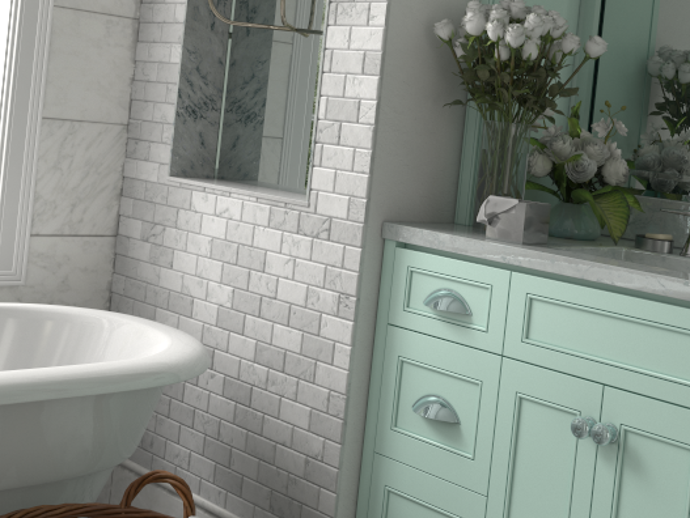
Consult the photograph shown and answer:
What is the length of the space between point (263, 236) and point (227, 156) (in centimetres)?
53

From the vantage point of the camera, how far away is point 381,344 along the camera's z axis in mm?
3209

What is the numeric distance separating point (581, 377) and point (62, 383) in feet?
3.92

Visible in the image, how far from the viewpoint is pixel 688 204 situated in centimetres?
330

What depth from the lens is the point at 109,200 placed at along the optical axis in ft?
13.1

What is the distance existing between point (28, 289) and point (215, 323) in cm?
68

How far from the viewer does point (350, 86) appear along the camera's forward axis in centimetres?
318

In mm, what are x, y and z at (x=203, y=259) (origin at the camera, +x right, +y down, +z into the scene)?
(-443, 0, 3668)

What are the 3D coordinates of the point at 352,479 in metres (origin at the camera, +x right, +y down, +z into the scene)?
(0.02, 0.60, 3.27)

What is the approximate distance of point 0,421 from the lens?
2687mm

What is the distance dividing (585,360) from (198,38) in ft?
5.83

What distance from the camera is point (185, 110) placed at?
3802mm

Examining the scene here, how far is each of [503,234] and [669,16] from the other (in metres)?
0.93

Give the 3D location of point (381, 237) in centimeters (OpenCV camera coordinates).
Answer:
(10, -6, 319)

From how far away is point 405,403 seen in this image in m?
3.15

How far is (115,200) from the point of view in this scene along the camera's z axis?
13.2 ft

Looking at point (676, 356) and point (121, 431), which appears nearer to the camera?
point (676, 356)

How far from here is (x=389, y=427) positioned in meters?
3.19

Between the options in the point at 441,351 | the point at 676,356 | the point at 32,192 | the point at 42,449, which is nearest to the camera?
the point at 676,356

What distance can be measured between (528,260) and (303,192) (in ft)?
3.24

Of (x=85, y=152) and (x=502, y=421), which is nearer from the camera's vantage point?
(x=502, y=421)

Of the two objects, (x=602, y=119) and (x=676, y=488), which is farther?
(x=602, y=119)

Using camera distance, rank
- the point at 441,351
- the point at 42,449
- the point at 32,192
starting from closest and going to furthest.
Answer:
1. the point at 42,449
2. the point at 441,351
3. the point at 32,192
